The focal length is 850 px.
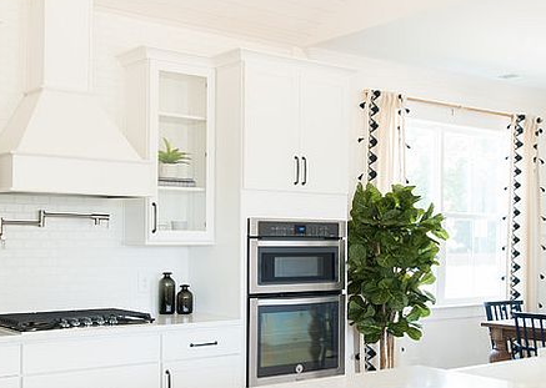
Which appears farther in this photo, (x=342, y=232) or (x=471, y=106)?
(x=471, y=106)

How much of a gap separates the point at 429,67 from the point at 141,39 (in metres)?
2.41

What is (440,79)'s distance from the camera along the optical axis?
6895mm

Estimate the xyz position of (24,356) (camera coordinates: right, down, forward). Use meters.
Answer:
(-1.21, 0.80, 4.24)

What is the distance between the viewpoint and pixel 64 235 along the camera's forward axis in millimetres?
5040

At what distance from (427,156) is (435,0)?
2.24m

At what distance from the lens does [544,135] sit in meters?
7.70

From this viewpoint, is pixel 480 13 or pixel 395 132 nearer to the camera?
pixel 480 13

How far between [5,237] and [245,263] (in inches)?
52.6

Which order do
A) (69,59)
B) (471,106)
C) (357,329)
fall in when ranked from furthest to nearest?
(471,106) > (357,329) > (69,59)

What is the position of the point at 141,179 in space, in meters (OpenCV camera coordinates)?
(-0.72, -0.08, 4.80)

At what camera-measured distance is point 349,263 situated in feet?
18.7

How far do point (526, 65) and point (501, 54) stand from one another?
0.51 metres

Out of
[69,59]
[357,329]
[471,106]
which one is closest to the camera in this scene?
[69,59]

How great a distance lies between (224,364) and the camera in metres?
4.93

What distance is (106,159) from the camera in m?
4.67

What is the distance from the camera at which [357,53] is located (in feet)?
20.5

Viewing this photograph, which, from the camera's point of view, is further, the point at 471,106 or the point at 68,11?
the point at 471,106

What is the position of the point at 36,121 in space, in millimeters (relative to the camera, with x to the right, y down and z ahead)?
(-1217, -369, 4580)

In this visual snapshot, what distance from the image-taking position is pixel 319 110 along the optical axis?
5478 millimetres

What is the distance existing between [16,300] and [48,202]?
22.7 inches

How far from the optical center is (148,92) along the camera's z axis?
505 centimetres

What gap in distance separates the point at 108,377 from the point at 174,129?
5.13ft
